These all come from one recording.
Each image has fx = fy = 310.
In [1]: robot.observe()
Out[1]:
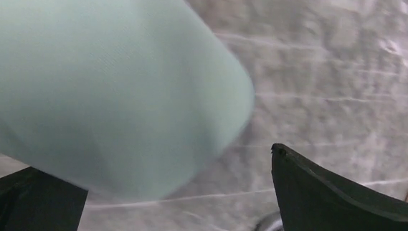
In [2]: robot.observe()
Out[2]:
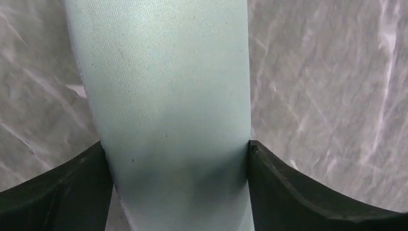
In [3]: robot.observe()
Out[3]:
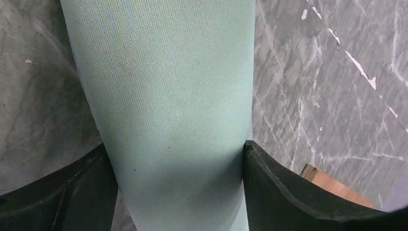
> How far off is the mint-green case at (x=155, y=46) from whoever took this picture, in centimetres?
9.6 centimeters
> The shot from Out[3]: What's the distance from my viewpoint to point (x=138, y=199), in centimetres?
12.6 centimeters
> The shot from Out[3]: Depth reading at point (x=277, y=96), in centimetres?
23.6 centimeters
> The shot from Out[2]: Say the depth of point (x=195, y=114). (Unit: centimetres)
11.4 centimeters
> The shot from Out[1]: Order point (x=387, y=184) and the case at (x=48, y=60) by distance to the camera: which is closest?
the case at (x=48, y=60)
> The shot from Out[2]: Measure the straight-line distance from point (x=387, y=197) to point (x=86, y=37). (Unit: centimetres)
26.5 centimeters
